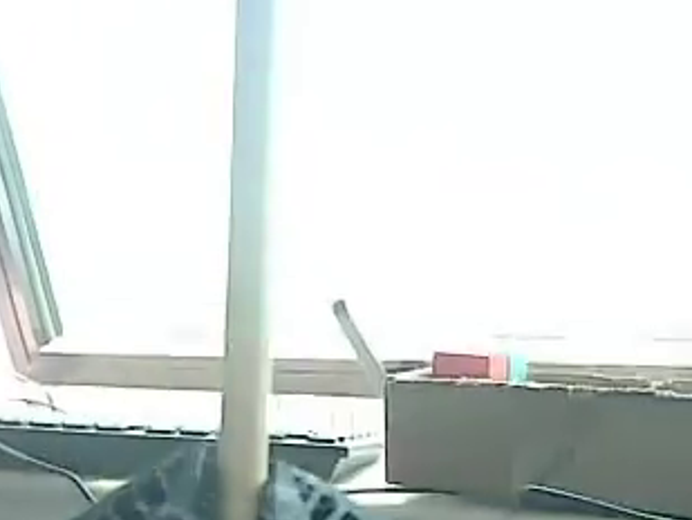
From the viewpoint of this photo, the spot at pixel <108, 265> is 95.2 centimetres away.
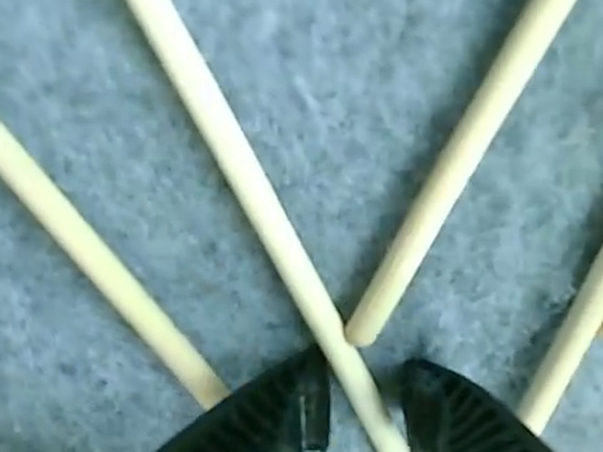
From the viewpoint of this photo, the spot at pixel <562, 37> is 8.8 centimetres away.
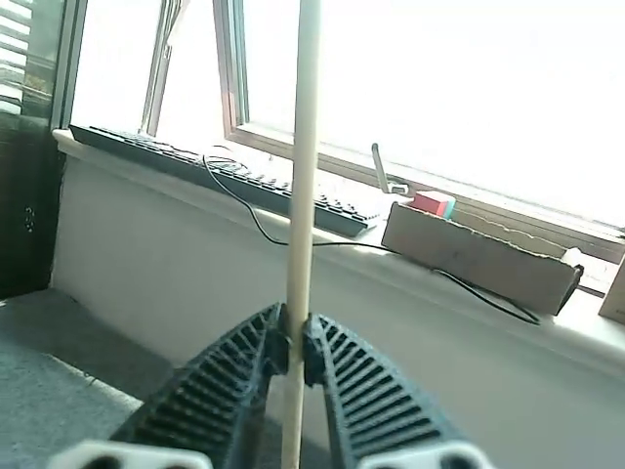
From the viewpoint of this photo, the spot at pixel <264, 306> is 56.8 centimetres away.
